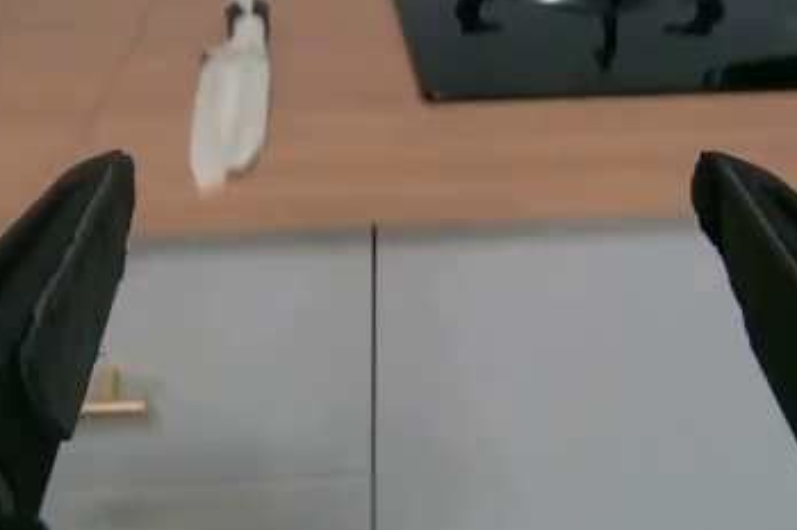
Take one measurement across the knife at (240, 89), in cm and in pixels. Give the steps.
True span ≈ 3.8 cm
Opposite edges: (198, 84), (270, 93)
Span in pixels = √((270 - 198)² + (93 - 84)²) = 73 px
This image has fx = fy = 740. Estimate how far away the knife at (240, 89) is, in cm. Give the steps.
Depth = focal length × true span / span in pixels = 740 × 3.8 / 73 = 38.5 cm
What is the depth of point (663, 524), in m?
0.665
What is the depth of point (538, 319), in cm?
46.6
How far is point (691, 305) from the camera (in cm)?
47.2
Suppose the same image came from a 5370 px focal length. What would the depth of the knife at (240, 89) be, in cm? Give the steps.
Depth = focal length × true span / span in pixels = 5370 × 3.8 / 73 = 279.5 cm
